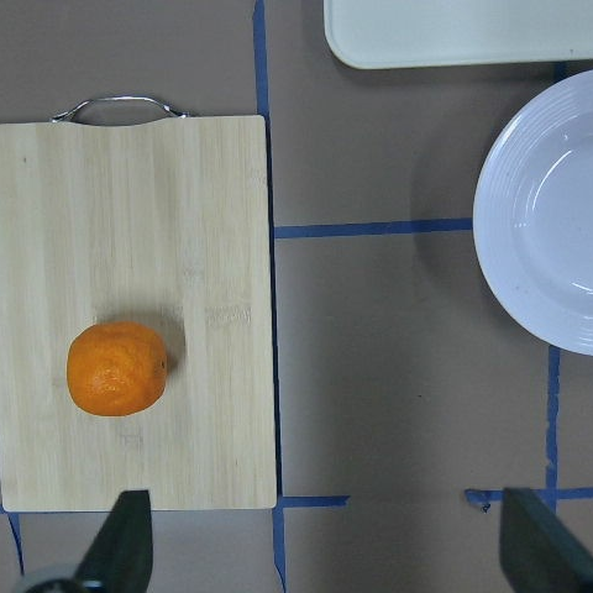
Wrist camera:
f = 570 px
Could a parallel gripper set to 6 cm close around the orange?

No

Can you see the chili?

No

